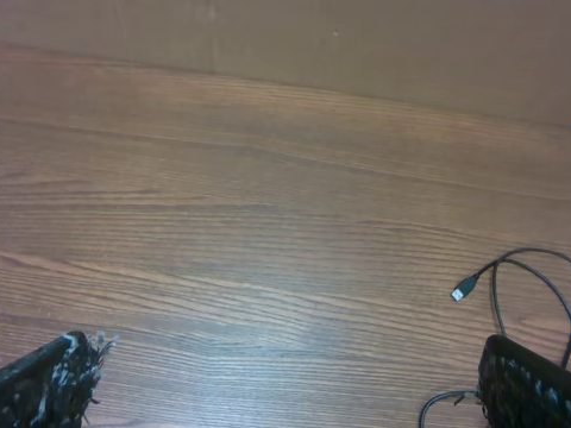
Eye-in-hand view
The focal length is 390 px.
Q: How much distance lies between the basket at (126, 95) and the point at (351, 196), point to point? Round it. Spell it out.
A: not found
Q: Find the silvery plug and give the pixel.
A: (464, 289)
